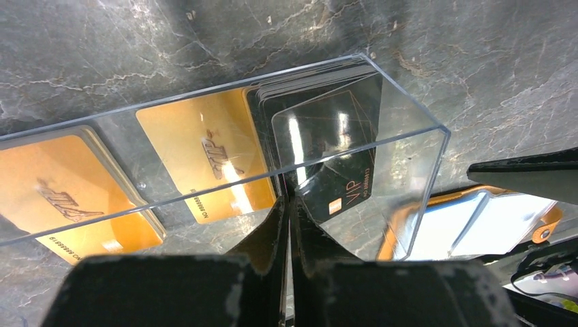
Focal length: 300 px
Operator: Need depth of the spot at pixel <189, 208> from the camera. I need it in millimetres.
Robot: Looks like 180 millimetres.
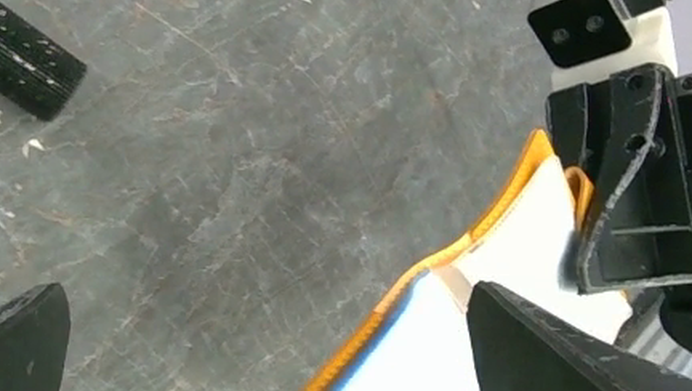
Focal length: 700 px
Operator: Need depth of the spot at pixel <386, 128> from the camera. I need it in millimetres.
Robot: Looks like 545 millimetres.
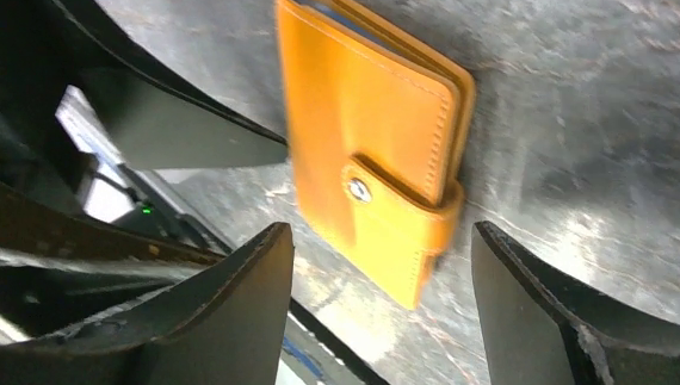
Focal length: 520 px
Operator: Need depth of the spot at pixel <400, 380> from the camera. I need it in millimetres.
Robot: Looks like 309 millimetres.
